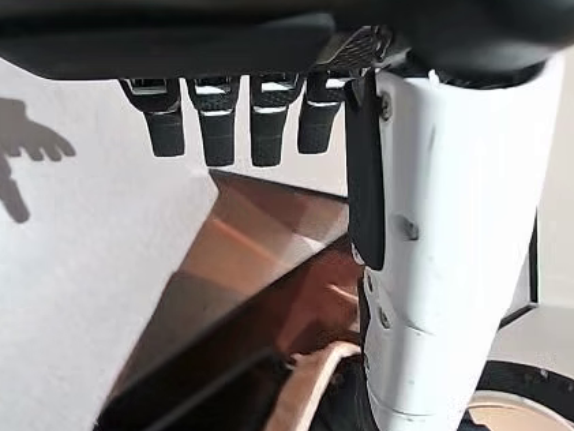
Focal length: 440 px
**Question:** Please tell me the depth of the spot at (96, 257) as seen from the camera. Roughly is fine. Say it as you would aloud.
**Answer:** Fifty-seven centimetres.

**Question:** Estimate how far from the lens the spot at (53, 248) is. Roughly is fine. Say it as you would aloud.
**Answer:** Fifty-four centimetres.

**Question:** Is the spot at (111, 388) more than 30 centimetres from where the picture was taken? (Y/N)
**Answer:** Y.

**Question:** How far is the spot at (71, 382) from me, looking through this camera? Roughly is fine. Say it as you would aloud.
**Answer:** Fifty-eight centimetres.

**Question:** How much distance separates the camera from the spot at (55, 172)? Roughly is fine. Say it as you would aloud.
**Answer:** Fifty-two centimetres.

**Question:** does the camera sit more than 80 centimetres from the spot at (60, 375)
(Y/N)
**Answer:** N.

